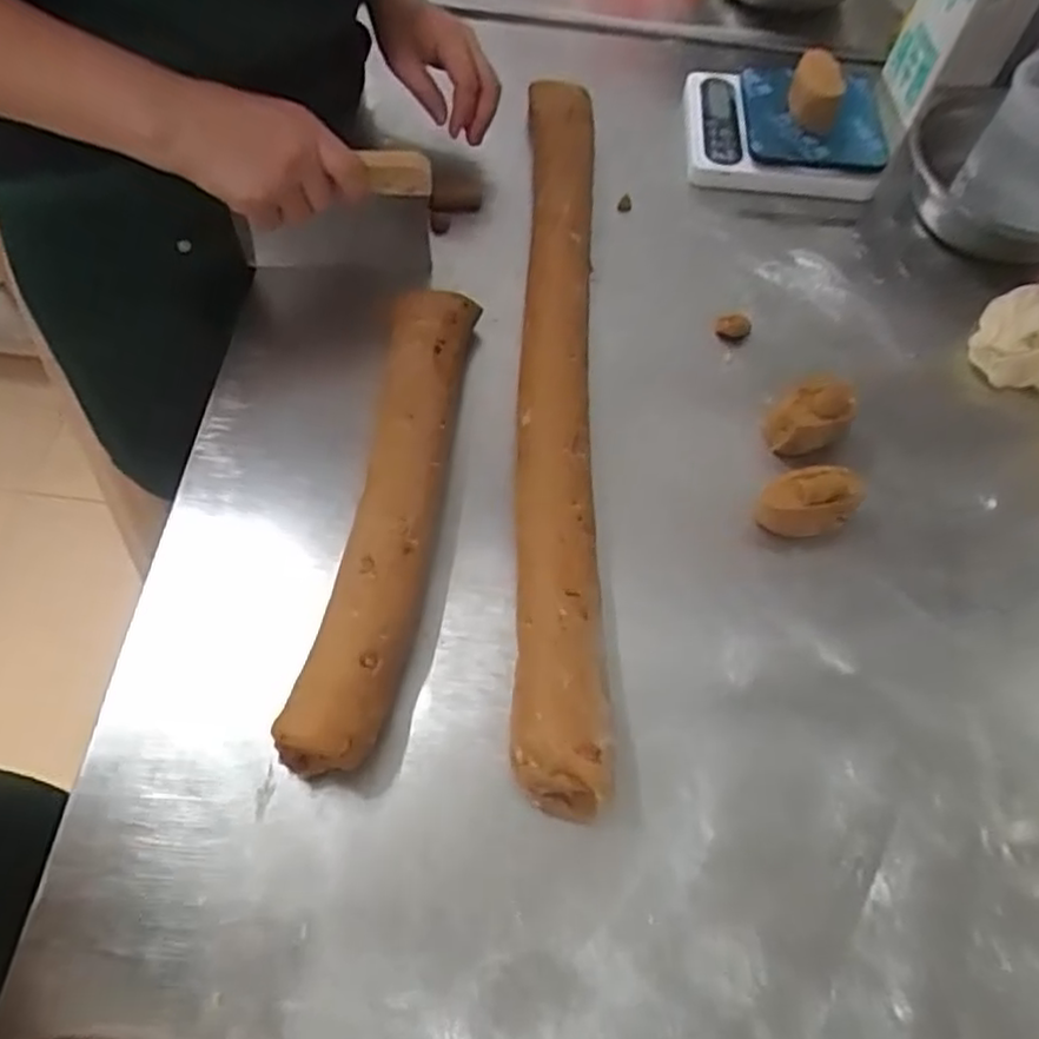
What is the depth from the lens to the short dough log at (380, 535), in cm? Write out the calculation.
Opposite edges: (456, 294), (313, 778)
Real size across the line of sight ≈ 33.9 cm
Size in pixels = √((456 - 313)² + (778 - 294)²) = 505 px
Focal length ≈ 790 px
Depth = focal length × real size / size in pixels = 790 × 33.9 / 505 = 53.0 cm
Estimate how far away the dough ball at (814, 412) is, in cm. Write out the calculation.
Opposite edges: (764, 417), (853, 417)
Real size across the line of sight ≈ 6.5 cm
Size in pixels = 853 - 764 = 89 px
Depth = focal length × real size / size in pixels = 790 × 6.5 / 89 = 57.7 cm
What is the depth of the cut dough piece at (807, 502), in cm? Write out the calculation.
Opposite edges: (756, 501), (860, 501)
Real size across the line of sight ≈ 7.2 cm
Size in pixels = 860 - 756 = 104 px
Depth = focal length × real size / size in pixels = 790 × 7.2 / 104 = 54.7 cm
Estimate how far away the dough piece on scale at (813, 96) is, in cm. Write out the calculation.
Opposite edges: (829, 51), (801, 128)
Real size across the line of sight ≈ 7.3 cm
Size in pixels = √((829 - 801)² + (128 - 51)²) = 82 px
Depth = focal length × real size / size in pixels = 790 × 7.3 / 82 = 70.3 cm
